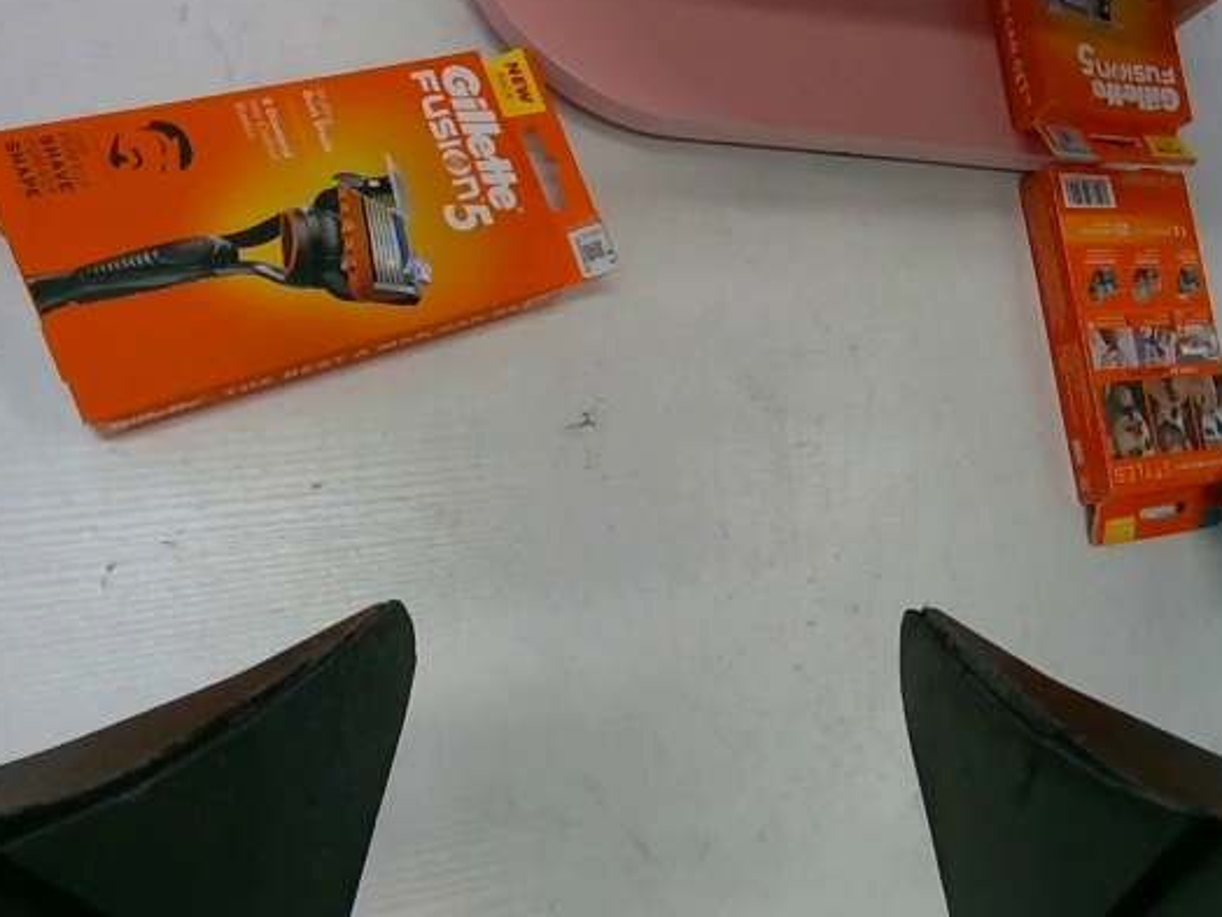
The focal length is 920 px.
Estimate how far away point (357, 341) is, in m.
0.329
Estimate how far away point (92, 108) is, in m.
0.325
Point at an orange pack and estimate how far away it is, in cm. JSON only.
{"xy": [220, 248], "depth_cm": 31.5}
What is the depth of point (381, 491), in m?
0.347
